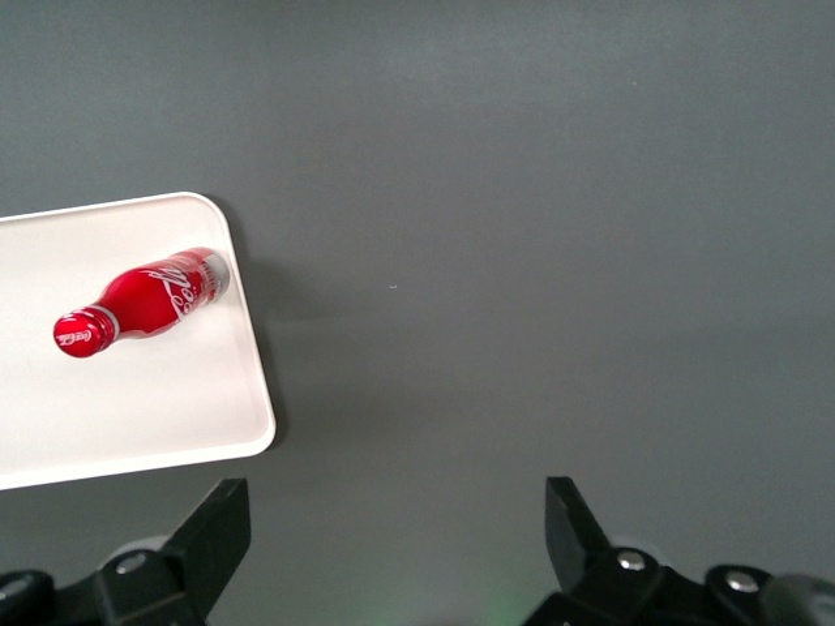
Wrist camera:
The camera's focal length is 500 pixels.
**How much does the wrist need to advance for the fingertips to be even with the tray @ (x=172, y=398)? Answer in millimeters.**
~334 mm.

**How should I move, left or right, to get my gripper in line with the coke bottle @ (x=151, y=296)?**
Left.

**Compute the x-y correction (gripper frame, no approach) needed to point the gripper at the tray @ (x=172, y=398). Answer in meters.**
Left by 0.241 m, then down by 0.074 m.

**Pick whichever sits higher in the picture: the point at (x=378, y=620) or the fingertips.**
The fingertips.

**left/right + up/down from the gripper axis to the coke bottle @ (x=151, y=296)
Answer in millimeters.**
Left by 179 mm, then up by 40 mm.

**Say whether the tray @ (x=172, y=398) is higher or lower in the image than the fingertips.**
Higher.

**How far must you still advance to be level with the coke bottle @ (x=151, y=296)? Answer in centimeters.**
~19.7 cm.

